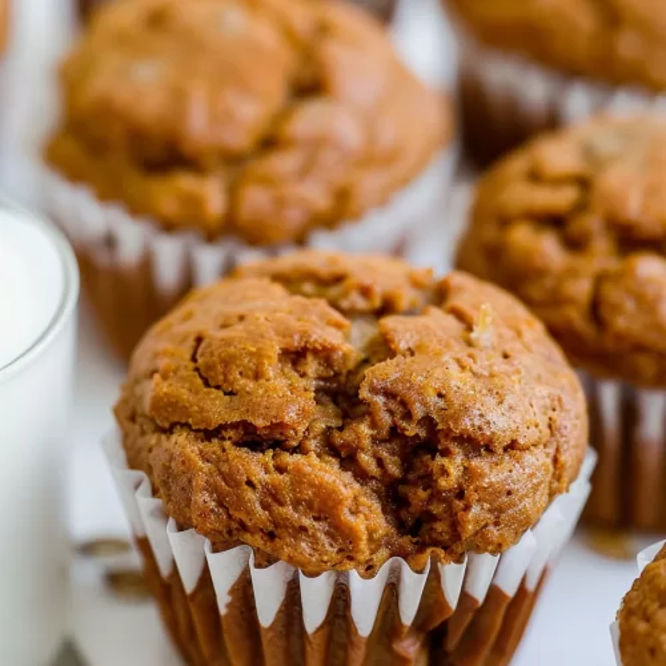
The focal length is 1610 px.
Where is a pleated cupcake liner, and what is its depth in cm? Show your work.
Pixel: (185, 259)
Endpoints: (81, 267), (441, 207)
Apparent size = sqrt((441 - 81)^2 + (267 - 207)^2) = 365 px
Actual size: about 7.0 cm
Depth = focal length * actual size / apparent size = 1610 * 7.0 / 365 = 30.9 cm
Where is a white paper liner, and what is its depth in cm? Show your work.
Pixel: (320, 586)
Endpoints: (136, 534), (544, 566)
Apparent size = sqrt((544 - 136)^2 + (566 - 534)^2) = 409 px
Actual size: about 5.7 cm
Depth = focal length * actual size / apparent size = 1610 * 5.7 / 409 = 22.4 cm
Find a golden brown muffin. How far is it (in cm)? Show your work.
Pixel: (352, 412)
Endpoints: (120, 400), (584, 428)
Apparent size = sqrt((584 - 120)^2 + (428 - 400)^2) = 465 px
Actual size: about 6.4 cm
Depth = focal length * actual size / apparent size = 1610 * 6.4 / 465 = 22.2 cm
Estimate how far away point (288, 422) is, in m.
0.22
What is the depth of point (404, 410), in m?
0.22
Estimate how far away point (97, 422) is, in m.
0.30
